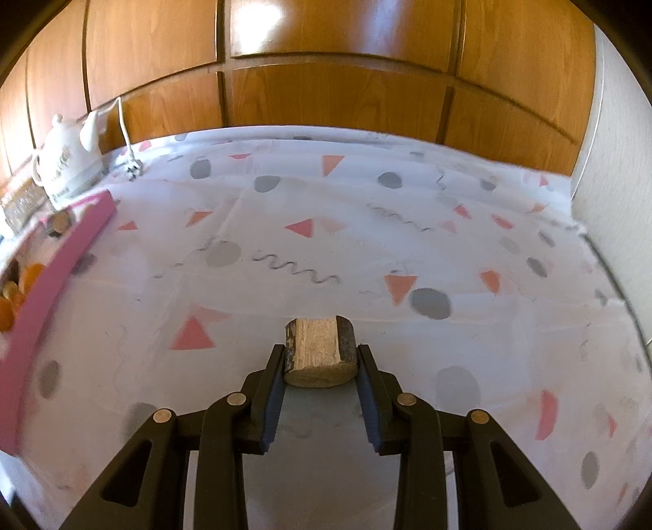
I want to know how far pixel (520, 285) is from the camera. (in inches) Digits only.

6.8

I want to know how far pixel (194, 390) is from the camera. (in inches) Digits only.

4.2

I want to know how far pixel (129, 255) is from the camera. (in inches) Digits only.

6.8

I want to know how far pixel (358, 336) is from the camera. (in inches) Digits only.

5.4

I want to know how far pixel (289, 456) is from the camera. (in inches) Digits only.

3.6

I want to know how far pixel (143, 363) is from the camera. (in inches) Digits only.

4.4

